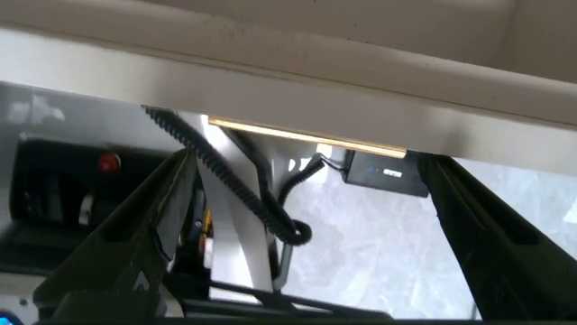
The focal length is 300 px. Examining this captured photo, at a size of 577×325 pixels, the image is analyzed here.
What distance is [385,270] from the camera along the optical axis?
30.45 inches

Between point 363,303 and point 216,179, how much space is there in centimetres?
62.1

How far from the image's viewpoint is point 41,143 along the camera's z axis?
18.24 inches

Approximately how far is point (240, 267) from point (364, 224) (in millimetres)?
352

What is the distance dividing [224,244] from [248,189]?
115 mm

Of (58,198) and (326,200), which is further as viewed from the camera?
(326,200)

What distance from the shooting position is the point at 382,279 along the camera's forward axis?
0.79 meters

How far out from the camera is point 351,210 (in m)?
0.72

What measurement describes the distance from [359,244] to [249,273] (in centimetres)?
34.2

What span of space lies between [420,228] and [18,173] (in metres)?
0.83

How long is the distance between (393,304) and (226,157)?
2.243 feet

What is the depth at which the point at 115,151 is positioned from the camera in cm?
46.2

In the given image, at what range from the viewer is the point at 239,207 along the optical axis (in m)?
0.46

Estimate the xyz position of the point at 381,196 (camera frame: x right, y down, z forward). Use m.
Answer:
(0.228, 0.084, 0.702)

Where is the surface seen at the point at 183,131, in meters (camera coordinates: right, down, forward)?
(-0.138, -0.040, 0.391)

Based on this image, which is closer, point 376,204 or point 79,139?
point 79,139

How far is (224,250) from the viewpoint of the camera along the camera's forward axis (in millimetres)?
495

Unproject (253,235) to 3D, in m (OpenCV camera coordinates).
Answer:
(-0.056, 0.124, 0.493)

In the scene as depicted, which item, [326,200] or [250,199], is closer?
[250,199]

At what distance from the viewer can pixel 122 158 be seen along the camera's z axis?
464 millimetres

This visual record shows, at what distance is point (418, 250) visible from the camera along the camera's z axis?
2.474 feet
